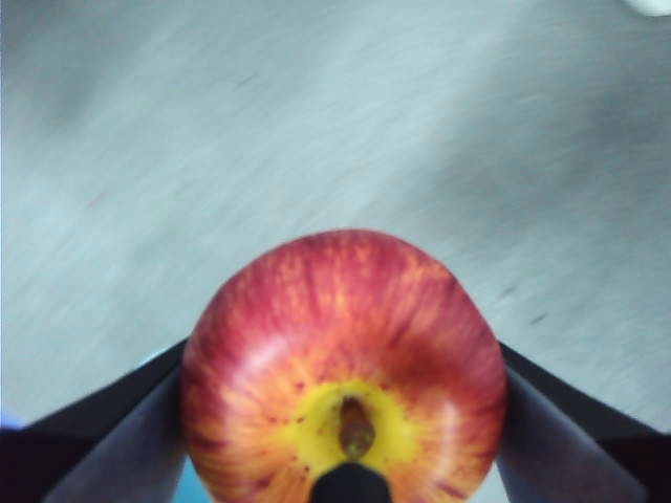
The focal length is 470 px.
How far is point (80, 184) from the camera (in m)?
0.273
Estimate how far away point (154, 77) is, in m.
0.267
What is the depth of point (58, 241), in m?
0.276
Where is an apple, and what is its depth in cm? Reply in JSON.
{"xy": [343, 350], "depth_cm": 8.4}
